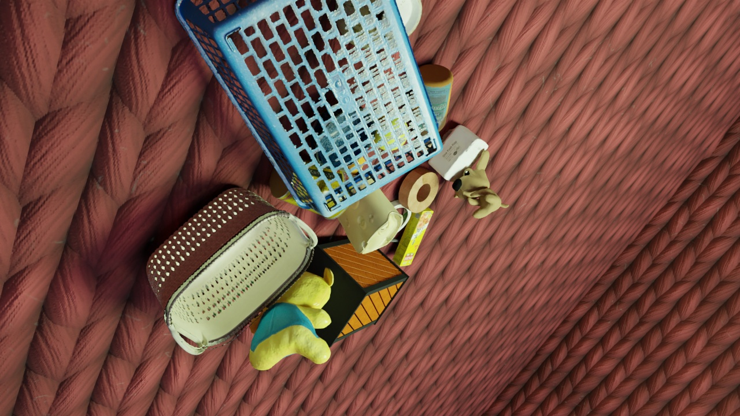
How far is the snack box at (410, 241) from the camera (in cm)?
122.0
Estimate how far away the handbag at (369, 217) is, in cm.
98.4
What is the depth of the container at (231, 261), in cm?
82.9
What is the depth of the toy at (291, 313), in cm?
91.3
